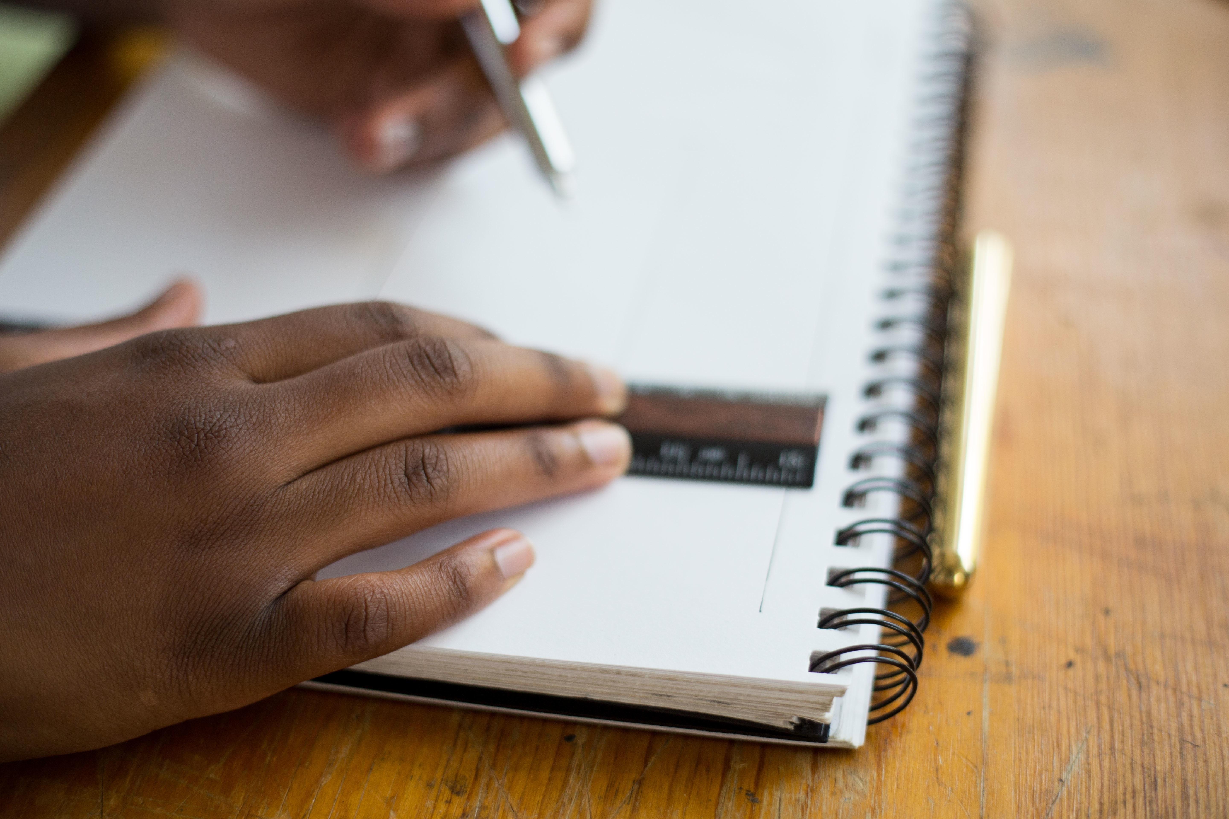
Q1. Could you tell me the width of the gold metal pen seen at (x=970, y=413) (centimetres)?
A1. 1.1 cm

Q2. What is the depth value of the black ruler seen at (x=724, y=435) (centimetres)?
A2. 26.7 cm

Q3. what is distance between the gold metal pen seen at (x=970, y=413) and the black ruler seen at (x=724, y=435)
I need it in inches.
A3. 2.2 in

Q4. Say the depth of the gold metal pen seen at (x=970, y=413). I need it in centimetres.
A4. 27.4 cm

